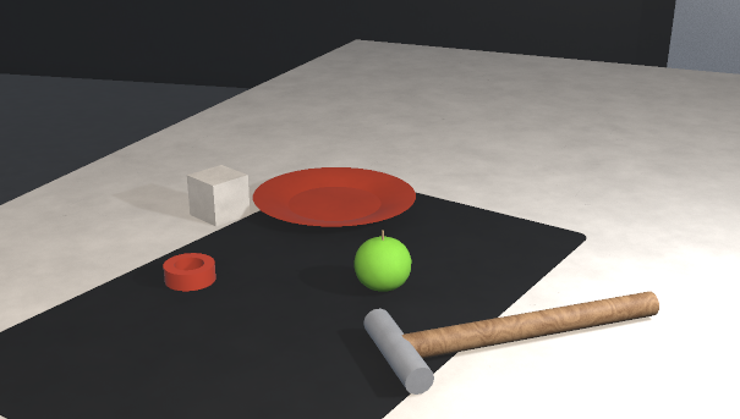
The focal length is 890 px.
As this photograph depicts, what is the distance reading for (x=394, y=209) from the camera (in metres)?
1.12

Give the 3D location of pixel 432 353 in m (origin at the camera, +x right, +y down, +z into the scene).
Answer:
(0.057, 0.131, 0.805)

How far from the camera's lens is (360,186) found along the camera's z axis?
3.976 feet

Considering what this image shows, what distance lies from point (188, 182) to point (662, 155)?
2.367 ft

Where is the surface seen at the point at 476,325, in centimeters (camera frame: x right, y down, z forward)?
(9.9, 10.8, 82.1)

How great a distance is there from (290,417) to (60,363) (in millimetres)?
230

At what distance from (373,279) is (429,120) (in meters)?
0.67

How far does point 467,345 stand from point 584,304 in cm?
13.0

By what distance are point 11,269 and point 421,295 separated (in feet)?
1.50

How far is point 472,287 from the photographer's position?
94.7 centimetres

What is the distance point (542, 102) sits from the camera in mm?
1645

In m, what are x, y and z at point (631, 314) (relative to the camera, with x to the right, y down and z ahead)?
(0.257, 0.103, 0.868)

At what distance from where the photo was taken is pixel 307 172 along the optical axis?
1.24 metres

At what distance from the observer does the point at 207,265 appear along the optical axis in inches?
37.45

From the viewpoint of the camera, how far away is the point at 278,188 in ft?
3.89

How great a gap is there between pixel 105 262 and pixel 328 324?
295mm

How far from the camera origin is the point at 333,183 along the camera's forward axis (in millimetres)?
1220

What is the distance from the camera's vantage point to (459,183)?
1.24 metres
